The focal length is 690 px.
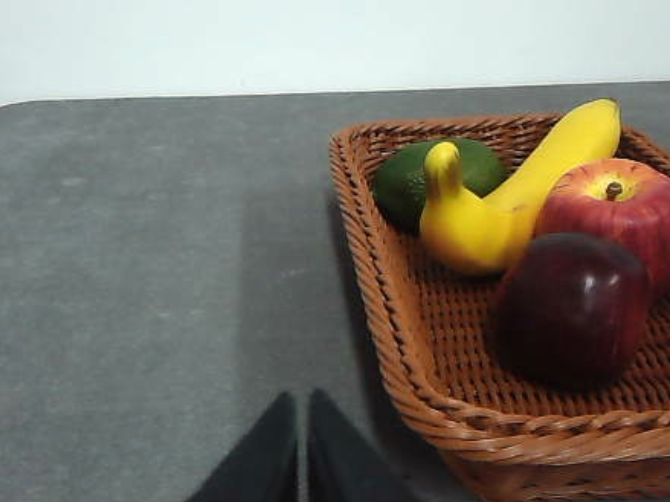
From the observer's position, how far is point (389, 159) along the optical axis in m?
0.43

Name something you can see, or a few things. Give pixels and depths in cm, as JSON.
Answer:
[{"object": "plum", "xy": [570, 310], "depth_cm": 28.8}, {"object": "wicker basket", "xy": [444, 405], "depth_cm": 22.4}]

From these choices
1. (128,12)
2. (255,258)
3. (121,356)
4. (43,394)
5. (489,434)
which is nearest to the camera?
(489,434)

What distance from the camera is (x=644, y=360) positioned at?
33.2cm

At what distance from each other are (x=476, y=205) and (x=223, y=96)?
1.440 feet

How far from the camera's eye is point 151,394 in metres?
0.32

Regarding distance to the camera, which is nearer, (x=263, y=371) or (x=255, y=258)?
(x=263, y=371)

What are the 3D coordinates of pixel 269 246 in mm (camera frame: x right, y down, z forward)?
(-42, -3, 442)

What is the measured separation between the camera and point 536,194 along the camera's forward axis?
0.37m

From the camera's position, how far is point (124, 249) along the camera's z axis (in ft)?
1.43

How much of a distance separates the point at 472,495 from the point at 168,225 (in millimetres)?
279

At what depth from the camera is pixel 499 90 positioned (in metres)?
0.73

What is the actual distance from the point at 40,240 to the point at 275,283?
16.5 cm

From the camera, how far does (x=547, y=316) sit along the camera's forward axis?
29.3 centimetres

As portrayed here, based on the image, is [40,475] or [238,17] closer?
[40,475]

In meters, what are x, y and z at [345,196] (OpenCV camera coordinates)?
(0.006, -0.029, 0.366)

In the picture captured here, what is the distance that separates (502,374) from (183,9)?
50.1 centimetres

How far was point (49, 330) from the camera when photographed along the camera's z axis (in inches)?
14.25
